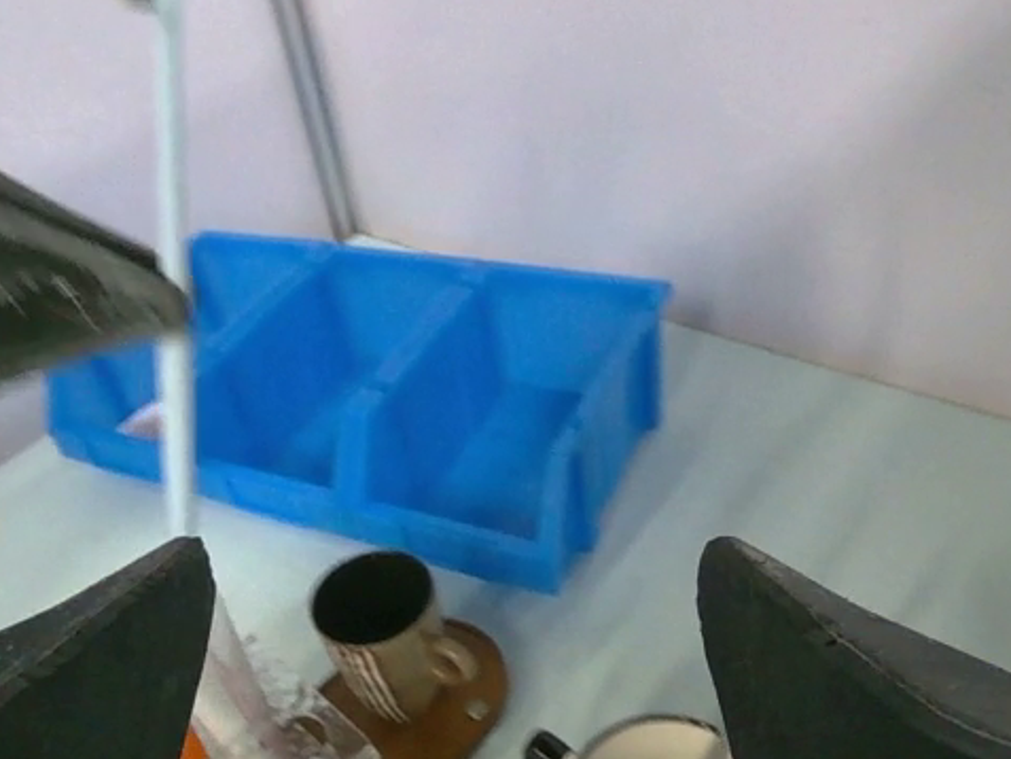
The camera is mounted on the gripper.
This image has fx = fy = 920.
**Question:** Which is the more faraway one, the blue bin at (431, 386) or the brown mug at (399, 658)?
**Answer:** blue bin

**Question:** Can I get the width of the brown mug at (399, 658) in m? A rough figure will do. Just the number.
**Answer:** 0.06

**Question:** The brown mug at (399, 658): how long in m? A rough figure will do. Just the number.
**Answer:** 0.09

